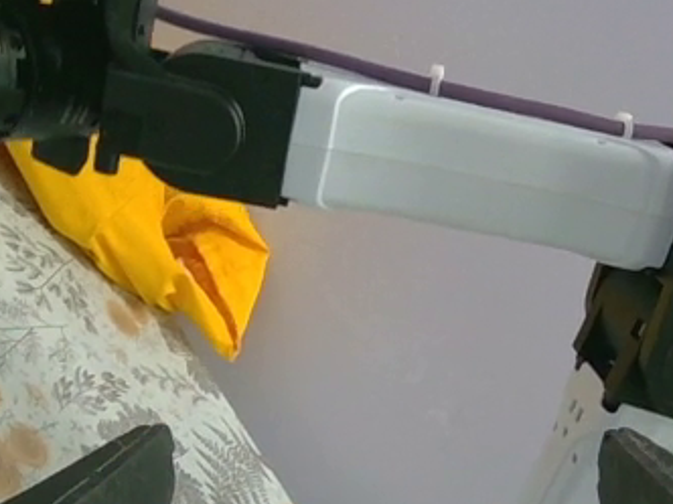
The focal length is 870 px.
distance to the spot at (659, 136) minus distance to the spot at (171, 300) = -37.1 centimetres
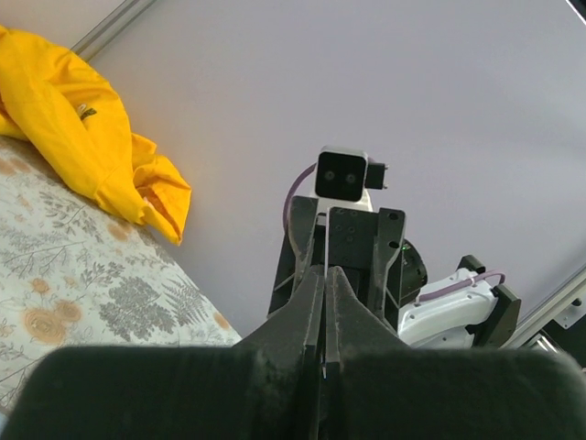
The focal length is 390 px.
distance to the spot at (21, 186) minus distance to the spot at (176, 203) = -24.7 centimetres
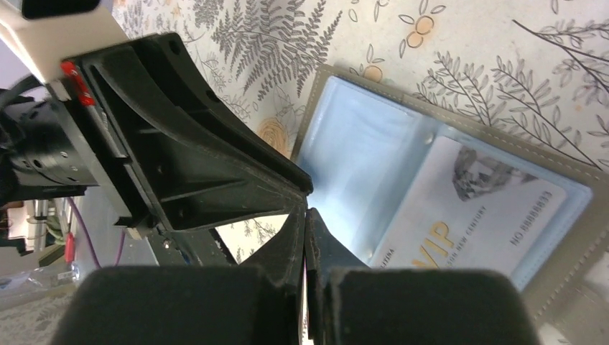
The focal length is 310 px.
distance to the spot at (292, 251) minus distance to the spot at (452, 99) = -6.1 centimetres
